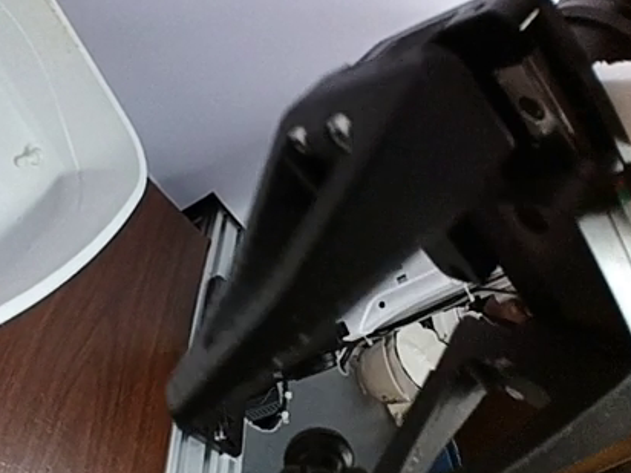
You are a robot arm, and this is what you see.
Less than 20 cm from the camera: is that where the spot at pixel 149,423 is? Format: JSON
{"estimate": false}
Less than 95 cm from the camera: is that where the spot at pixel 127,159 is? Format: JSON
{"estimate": true}
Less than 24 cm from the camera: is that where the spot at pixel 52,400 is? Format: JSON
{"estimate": false}
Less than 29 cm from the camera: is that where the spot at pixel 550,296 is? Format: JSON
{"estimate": true}
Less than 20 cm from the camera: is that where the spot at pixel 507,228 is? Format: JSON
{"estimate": true}
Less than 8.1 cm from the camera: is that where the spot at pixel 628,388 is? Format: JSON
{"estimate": false}
